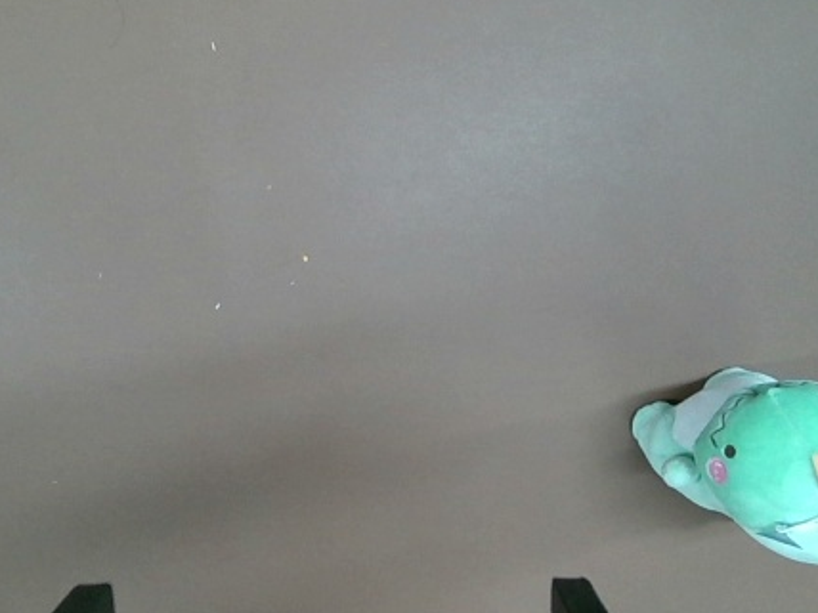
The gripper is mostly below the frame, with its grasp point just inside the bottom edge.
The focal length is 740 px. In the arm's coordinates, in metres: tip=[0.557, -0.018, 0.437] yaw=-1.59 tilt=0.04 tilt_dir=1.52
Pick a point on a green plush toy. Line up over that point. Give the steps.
Green plush toy: pixel (774, 455)
Where the gripper would land: (385, 337)
Offset right in the image ≈ 0.231 m
Offset up in the image ≈ -0.049 m
Image right, in the arm's axes = (cos(yaw), sin(yaw)) = (cos(-1.59), sin(-1.59)) = (-0.019, -1.000)
Image up, in the arm's axes = (-sin(yaw), cos(yaw)) = (1.000, -0.019)
Move = offset right · image right + offset up · image up = 0.231 · (-0.019, -1.000) + (-0.049) · (1.000, -0.019) = (-0.053, -0.230) m
New position = tip + move = (0.557, -0.018) + (-0.053, -0.230) = (0.504, -0.248) m
Length of the move = √((-0.053)² + (-0.230)²) = 0.236 m
Lined up before moving (within 0.02 m)? 0.236 ≥ 0.02, so no
